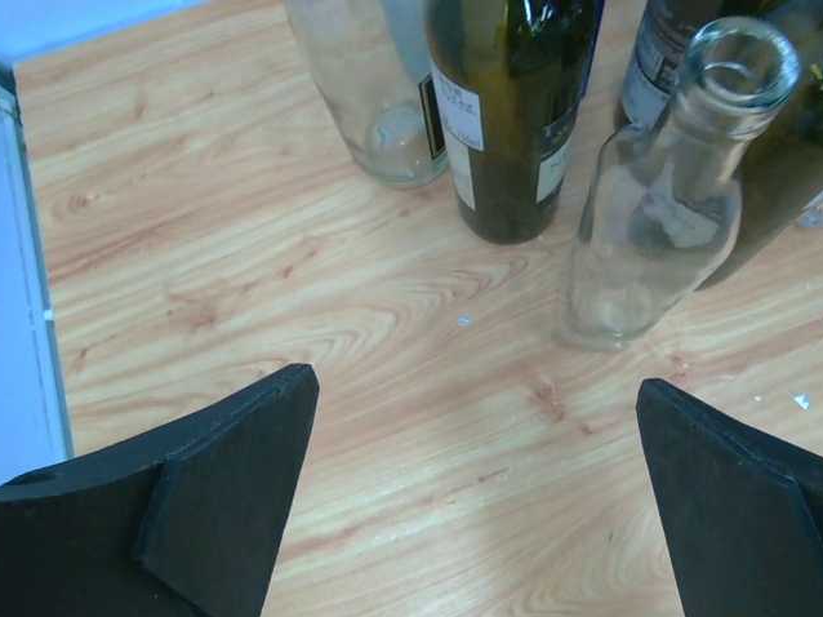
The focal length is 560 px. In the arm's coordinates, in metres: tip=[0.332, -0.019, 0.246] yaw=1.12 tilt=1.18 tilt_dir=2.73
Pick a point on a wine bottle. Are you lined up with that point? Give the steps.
Wine bottle: pixel (507, 45)
Spot straight below the gripper: (505, 449)
Gap right in the picture ≈ 0.007 m
Gap up in the picture ≈ 0.142 m
Picture right, in the arm's axes = (cos(yaw), sin(yaw)) = (cos(1.12), sin(1.12)) = (0.436, 0.900)
Picture up, in the arm's axes = (-sin(yaw), cos(yaw)) = (-0.900, 0.436)
Move = gap right · picture right + gap up · picture up = 0.007 · (0.436, 0.900) + 0.142 · (-0.900, 0.436) = (-0.125, 0.068) m
New position = tip + move = (0.332, -0.019) + (-0.125, 0.068) = (0.207, 0.049) m
Length of the move = √((-0.125)² + 0.068²) = 0.142 m
Lined up (within 0.02 m)? 0.142 ≥ 0.02, so no
